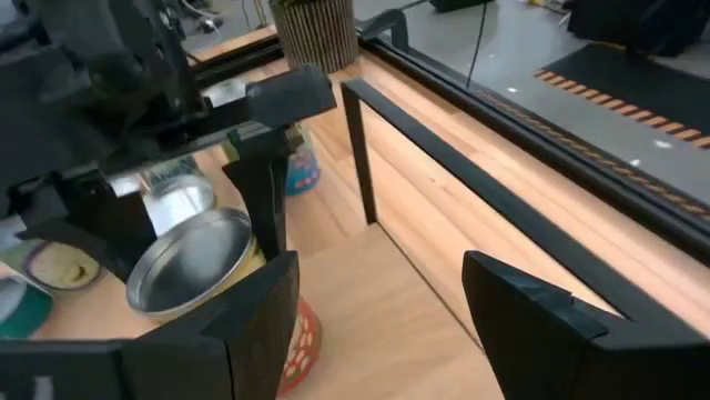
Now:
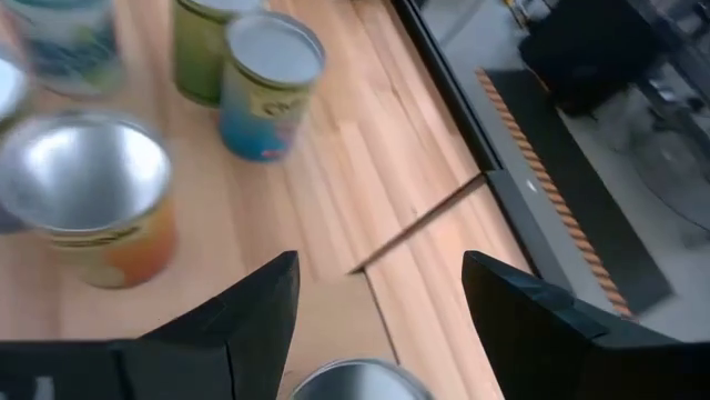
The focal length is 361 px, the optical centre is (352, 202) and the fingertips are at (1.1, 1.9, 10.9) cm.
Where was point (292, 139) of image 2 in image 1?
[318, 168]
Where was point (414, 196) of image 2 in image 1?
[430, 171]
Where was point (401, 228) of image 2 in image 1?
[424, 195]
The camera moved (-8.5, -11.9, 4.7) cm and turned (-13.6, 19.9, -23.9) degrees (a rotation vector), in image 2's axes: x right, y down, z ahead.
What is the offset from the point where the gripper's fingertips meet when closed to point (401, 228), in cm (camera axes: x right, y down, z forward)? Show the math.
Same point in image 1: (424, 195)
Lens distortion: small
Corrected for the turn = (424, 195) rotated by (13.6, -19.9, 23.9) degrees = (315, 114)
Shift in y = 114 - 228 = -114 px
Pixels from centre = 114 - 202 = -88 px
Depth = (focal length · move down - pixels from centre · move ahead) / shift = (361 · (-11.9) - (-88) · 4.7) / (-114) = (-4295.9 - (-413.6)) / (-114) = -3882.3 / (-114) = 34.1 cm
Right of the camera = (x - centre x) · depth / focal length = (401 - 352) · 34.1 / 361 = 4.6 cm
Down from the camera = (y - centre y) · depth / focal length = (228 - 202) · 34.1 / 361 = 2.5 cm
From the fingertips = (right, down, depth) - fingertips = (4.6, 2.5, 34.1) - (1.1, 1.9, 10.9) = (3.5, 0.6, 23.2) cm
Is that point where the fingertips would close? no
